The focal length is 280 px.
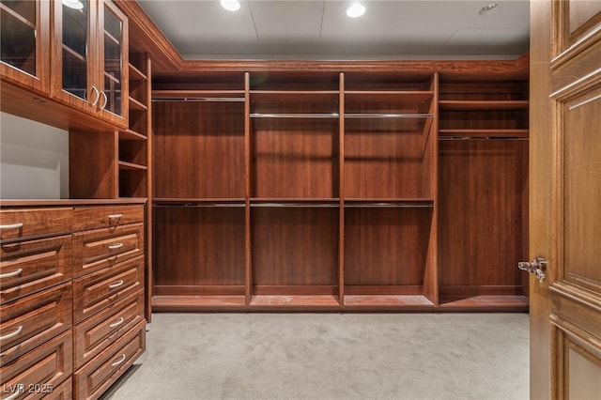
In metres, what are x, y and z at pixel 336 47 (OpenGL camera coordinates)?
(0.38, 1.62, -3.00)

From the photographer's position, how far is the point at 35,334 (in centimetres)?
118

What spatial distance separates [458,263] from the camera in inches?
123

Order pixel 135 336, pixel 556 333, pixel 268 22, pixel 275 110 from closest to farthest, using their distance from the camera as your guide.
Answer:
1. pixel 556 333
2. pixel 135 336
3. pixel 268 22
4. pixel 275 110

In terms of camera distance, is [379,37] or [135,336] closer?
[135,336]

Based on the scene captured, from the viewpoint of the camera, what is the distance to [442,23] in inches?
103

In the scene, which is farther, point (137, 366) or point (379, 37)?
point (379, 37)

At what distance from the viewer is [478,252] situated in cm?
313

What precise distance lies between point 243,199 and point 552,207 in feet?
7.67

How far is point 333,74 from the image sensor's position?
9.34 feet

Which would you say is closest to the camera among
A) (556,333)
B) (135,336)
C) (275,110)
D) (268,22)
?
(556,333)

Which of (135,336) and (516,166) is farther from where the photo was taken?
(516,166)

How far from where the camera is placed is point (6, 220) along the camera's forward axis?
1.05 metres

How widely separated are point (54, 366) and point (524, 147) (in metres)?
4.19

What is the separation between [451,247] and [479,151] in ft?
3.60

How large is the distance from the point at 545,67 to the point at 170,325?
120 inches

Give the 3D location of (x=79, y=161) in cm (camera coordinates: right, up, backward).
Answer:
(-148, 25, -189)

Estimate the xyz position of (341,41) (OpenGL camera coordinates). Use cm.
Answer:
(42, 163, -290)

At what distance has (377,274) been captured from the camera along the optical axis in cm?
312

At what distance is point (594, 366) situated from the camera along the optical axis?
817 mm

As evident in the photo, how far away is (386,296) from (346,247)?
0.66 meters

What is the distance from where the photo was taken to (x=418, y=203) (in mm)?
2990

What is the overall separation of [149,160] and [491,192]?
3532 mm
